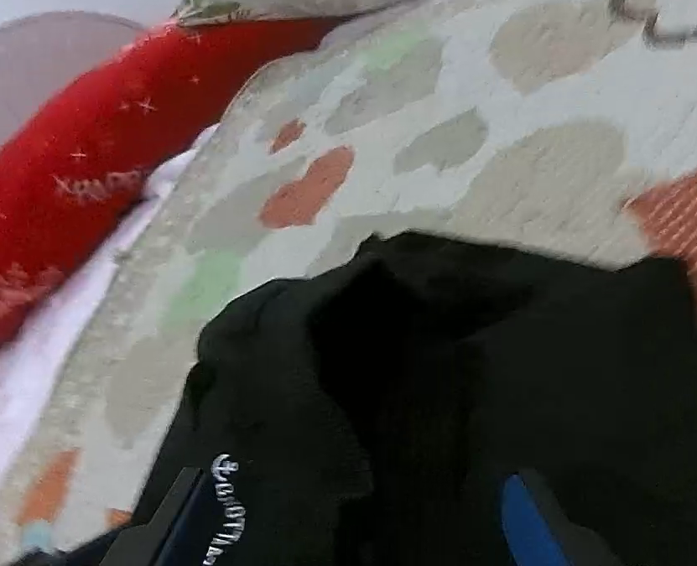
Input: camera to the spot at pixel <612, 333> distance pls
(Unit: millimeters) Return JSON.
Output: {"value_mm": 151}
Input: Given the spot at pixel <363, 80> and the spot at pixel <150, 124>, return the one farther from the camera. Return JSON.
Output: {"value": "spot at pixel <150, 124>"}
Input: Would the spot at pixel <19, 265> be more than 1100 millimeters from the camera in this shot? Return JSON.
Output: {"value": false}
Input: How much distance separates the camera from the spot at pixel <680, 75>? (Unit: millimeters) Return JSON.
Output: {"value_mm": 216}
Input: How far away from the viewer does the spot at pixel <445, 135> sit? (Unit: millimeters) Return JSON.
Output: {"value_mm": 318}
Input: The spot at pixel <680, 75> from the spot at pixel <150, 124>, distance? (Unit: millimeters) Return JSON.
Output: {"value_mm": 687}
